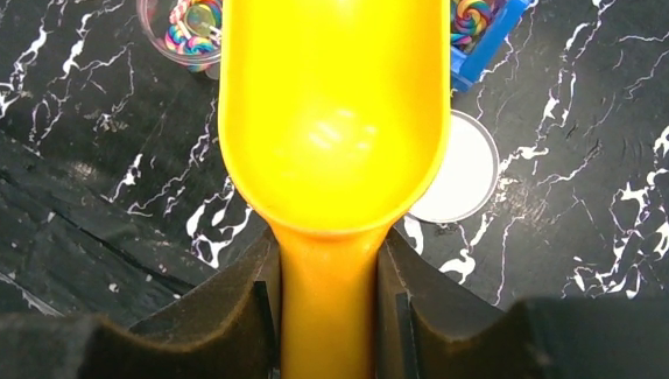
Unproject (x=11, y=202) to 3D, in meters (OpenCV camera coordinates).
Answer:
(-0.264, 0.010, 0.412)

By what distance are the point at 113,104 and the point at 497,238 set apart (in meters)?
0.320

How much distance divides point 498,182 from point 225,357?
1.134 feet

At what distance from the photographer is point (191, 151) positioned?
0.400m

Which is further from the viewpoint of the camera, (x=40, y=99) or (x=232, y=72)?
(x=40, y=99)

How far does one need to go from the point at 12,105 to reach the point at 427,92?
406 millimetres

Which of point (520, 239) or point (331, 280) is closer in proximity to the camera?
point (331, 280)

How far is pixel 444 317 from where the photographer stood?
0.077 meters

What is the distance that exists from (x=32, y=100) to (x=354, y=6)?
1.218 ft

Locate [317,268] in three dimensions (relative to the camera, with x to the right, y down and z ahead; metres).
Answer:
(-0.004, 0.018, 0.117)

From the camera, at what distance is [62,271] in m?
0.405

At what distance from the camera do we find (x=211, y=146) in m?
0.399

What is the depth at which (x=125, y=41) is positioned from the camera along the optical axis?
0.408 m

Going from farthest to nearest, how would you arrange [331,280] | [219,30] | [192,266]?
[192,266]
[219,30]
[331,280]

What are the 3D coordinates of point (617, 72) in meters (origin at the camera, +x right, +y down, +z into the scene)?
(0.217, -0.090, 0.381)

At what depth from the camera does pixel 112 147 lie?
40.4 cm

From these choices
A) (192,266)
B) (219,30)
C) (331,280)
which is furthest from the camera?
(192,266)

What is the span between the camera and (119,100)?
40.6cm

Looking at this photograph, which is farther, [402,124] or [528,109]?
[528,109]

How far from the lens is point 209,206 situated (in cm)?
39.7

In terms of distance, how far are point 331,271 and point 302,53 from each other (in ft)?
0.209

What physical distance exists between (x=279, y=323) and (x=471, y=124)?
298mm

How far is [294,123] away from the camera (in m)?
0.142
